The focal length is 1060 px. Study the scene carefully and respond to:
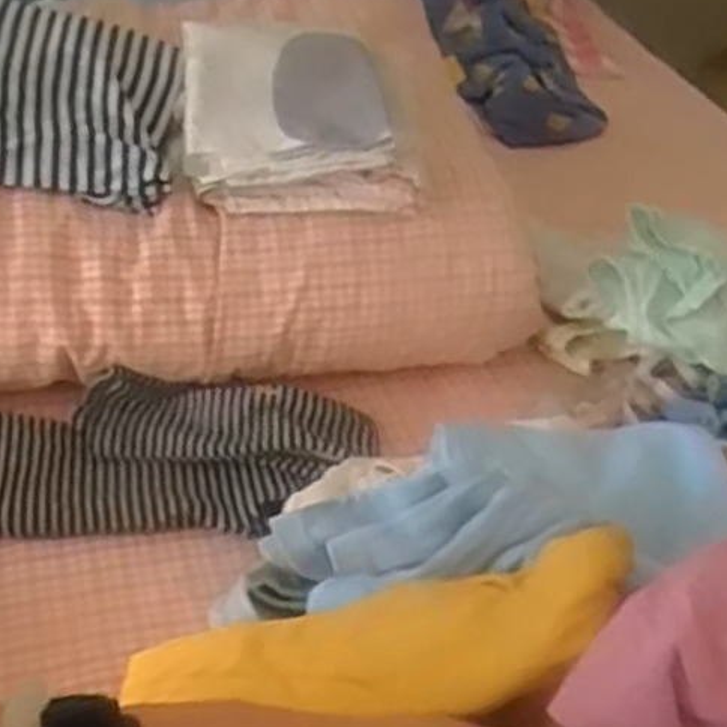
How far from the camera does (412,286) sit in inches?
33.80

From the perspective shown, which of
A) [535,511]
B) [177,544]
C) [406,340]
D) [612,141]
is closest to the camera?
[535,511]

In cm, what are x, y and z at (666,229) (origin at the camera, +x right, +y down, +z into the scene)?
(26.2, -11.7, 94.3)

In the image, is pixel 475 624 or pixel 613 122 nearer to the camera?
pixel 475 624

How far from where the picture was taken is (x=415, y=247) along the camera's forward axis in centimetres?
86.0

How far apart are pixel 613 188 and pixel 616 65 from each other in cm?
40.4

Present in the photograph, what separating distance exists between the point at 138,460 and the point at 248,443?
8.2cm

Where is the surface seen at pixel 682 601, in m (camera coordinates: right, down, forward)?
(0.116, 0.087, 0.393)

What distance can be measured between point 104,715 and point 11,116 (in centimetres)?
56.8

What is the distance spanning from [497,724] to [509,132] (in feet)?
3.450

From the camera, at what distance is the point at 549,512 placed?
518 mm

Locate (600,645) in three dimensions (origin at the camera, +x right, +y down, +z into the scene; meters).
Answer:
(0.088, 0.105, 0.402)

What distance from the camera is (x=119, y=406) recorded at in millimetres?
802

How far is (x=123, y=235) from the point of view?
79.7 centimetres

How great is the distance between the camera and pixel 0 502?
0.727m

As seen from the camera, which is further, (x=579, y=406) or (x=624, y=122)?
(x=624, y=122)

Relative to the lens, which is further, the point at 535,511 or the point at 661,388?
the point at 661,388

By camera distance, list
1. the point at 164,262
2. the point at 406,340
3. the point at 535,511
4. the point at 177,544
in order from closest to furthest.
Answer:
the point at 535,511 → the point at 177,544 → the point at 164,262 → the point at 406,340

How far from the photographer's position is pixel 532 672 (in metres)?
0.419

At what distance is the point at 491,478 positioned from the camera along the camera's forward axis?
1.707 feet

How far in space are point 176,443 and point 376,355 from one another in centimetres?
19.1

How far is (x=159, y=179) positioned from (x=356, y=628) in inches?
17.97

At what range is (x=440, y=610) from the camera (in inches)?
18.33
